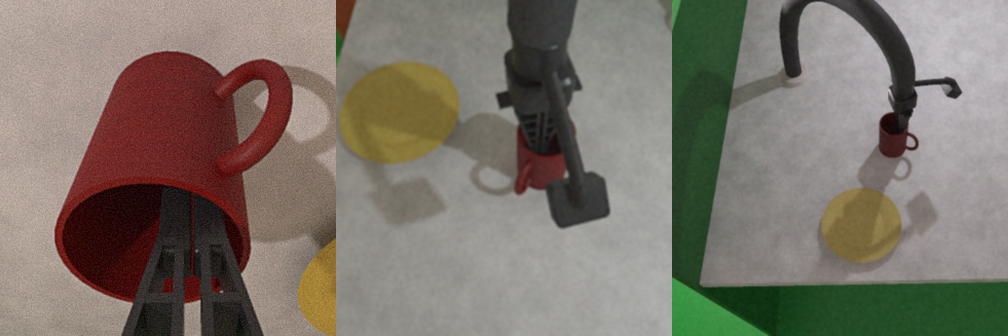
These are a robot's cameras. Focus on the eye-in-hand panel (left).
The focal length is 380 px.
The mug lies roughly 1 inch from the fingertips.
